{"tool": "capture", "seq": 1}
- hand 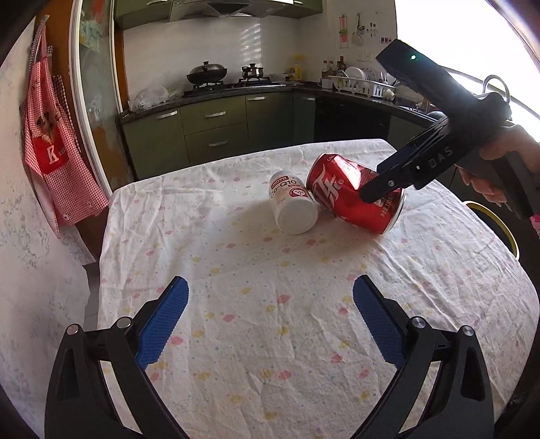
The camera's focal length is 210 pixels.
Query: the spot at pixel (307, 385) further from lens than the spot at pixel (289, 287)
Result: no
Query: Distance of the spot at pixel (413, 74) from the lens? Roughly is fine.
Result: 10 cm
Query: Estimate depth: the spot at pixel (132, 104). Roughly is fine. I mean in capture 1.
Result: 108 cm
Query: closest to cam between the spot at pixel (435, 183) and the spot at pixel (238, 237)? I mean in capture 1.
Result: the spot at pixel (238, 237)
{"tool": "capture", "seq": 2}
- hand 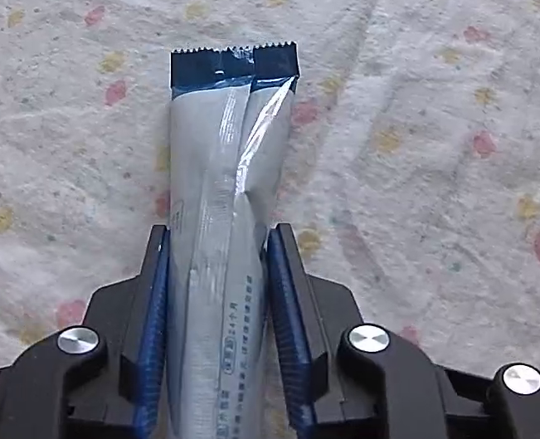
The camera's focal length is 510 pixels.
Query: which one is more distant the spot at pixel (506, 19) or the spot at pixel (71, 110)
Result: the spot at pixel (506, 19)
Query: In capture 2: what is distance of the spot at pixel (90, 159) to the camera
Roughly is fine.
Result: 14 cm
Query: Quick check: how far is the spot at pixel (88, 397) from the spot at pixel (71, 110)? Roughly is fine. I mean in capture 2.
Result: 10 cm
